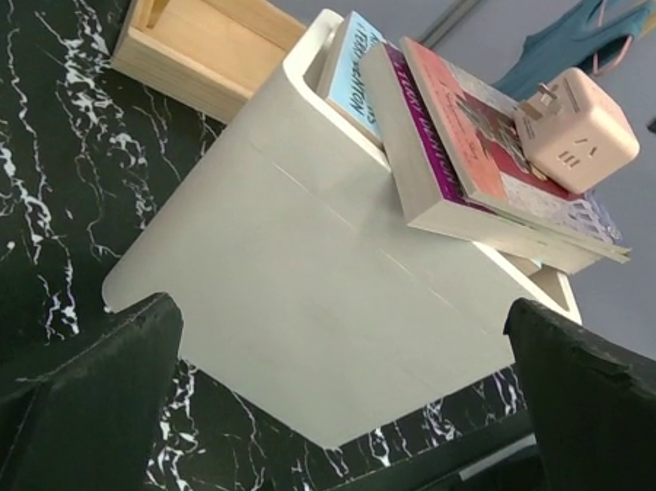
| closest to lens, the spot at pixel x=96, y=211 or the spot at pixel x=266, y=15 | The spot at pixel x=96, y=211 |
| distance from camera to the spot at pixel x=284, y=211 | 37.1 cm |
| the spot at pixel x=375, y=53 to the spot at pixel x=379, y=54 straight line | 0.4 cm |
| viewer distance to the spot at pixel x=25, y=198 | 49.4 cm |
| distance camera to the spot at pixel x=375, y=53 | 36.3 cm |
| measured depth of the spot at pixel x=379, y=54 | 36.0 cm |
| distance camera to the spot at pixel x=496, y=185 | 31.9 cm |
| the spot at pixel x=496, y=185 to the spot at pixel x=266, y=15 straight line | 62.8 cm |
